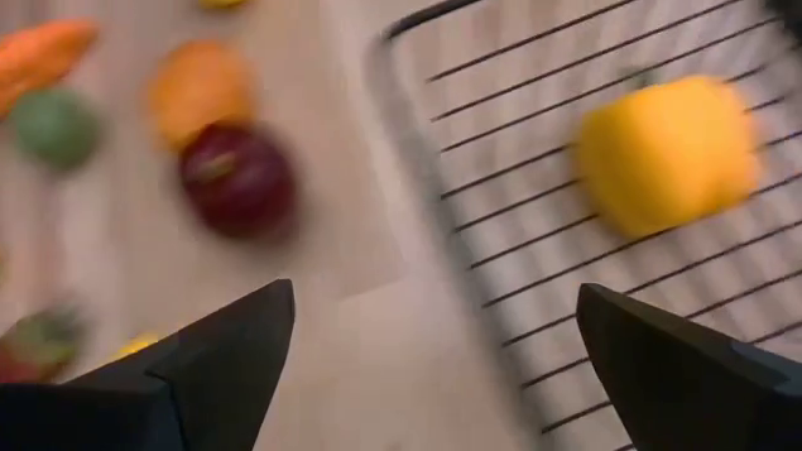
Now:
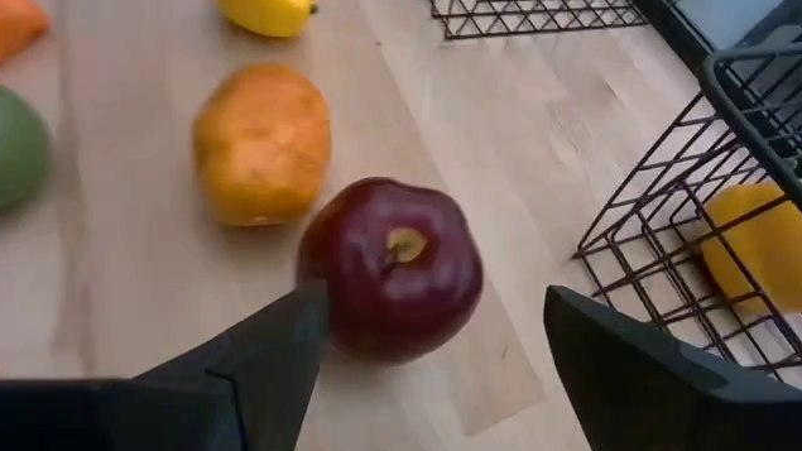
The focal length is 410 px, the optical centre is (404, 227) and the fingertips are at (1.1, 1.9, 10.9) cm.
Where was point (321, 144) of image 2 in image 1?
[228, 94]
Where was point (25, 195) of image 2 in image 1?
[82, 156]
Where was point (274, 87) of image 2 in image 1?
[191, 59]
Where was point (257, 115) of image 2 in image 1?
[177, 82]
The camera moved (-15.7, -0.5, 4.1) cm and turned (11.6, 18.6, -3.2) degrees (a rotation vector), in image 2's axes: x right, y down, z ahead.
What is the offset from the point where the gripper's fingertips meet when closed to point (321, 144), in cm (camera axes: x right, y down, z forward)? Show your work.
Same point in image 1: (228, 94)
Lens distortion: small
Without the rotation = (228, 94) rotated by (-11.6, -18.6, 3.2) degrees = (61, 148)
Disparity in x = 61 - 321 = -260 px
Pixels from centre = 61 - 404 = -343 px
Depth = (focal length * move right - pixels from centre * move ahead) / disparity = (410 * (-15.7) - (-343) * 4.1) / (-260) = (-6437 - (-1406.3)) / (-260) = -5030.7 / (-260) = 19.3 cm
Right of the camera = (x - centre x) * depth / focal length = (321 - 404) * 19.3 / 410 = -3.9 cm
Down from the camera = (y - centre y) * depth / focal length = (144 - 227) * 19.3 / 410 = -3.9 cm
From the fingertips = (right, down, depth) - fingertips = (-3.9, -3.9, 19.3) - (1.1, 1.9, 10.9) = (-5.0, -5.8, 8.4) cm
Between the fingers? no
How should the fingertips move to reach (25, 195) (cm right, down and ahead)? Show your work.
Same point in image 1: (82, 156)
Lens distortion: small
Without the rotation = (82, 156) rotated by (-11.6, -18.6, 3.2) degrees = (-201, 199)
Disparity in x = -201 - 25 = -226 px
Pixels from centre = -201 - 404 = -605 px
Depth = (focal length * move right - pixels from centre * move ahead) / disparity = (410 * (-15.7) - (-605) * 4.1) / (-226) = (-6437 - (-2480.5)) / (-226) = -3956.5 / (-226) = 17.5 cm
Right of the camera ≈ -16.4 cm
Down from the camera ≈ -1.4 cm
From the fingertips = (right, down, depth) - fingertips = (-16.4, -1.4, 17.5) - (1.1, 1.9, 10.9) = (-17.5, -3.3, 6.6) cm
Between the fingers? no
